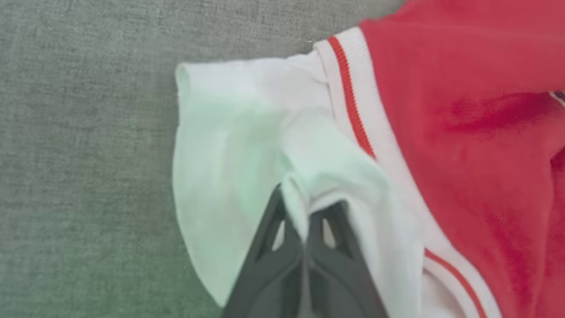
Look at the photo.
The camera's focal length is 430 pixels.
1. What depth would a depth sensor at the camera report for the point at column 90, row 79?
approx. 13.3 centimetres
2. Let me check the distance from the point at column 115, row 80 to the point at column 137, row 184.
approx. 3.4 centimetres
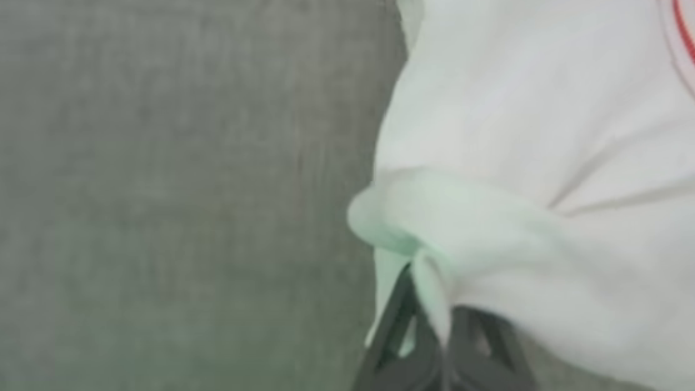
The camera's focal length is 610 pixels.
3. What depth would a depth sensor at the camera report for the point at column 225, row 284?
approx. 14.2 centimetres
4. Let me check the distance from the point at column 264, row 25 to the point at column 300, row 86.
approx. 1.9 centimetres
